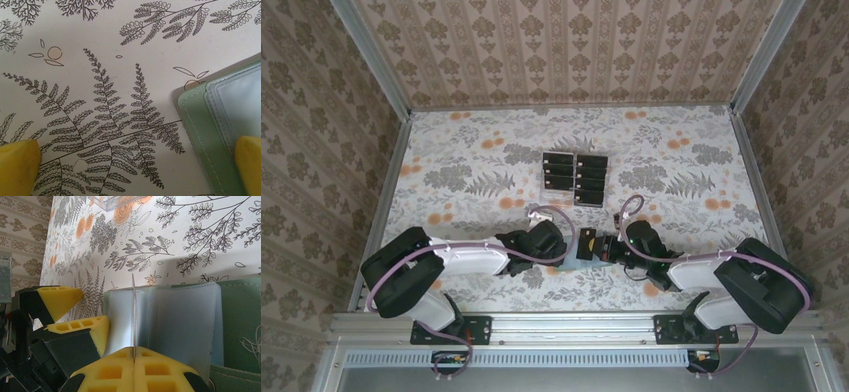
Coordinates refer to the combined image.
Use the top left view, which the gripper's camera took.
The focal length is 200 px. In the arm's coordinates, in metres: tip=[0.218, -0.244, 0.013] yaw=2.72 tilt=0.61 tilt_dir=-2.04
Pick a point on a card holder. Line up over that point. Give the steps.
Card holder: at (197, 115)
Spot straight below the gripper: (136, 145)
Gap right in the image ~ 0.031 m
Gap up in the image ~ 0.015 m
Image right, in the arm's axes = (cos(yaw), sin(yaw)) = (cos(2.72), sin(2.72)) = (-0.912, 0.409)
Image up, in the arm's axes = (-sin(yaw), cos(yaw)) = (-0.409, -0.912)
Move = gap right * image right + gap up * image up = 0.031 * (-0.912, 0.409) + 0.015 * (-0.409, -0.912) = (-0.034, -0.001) m
Target = tip + move = (0.218, -0.244) + (-0.034, -0.001) = (0.184, -0.245) m
Distance to move = sqrt((-0.034)**2 + (-0.001)**2) = 0.034 m
Lined up to begin with (within 0.02 m)? 0.034 >= 0.02, so no
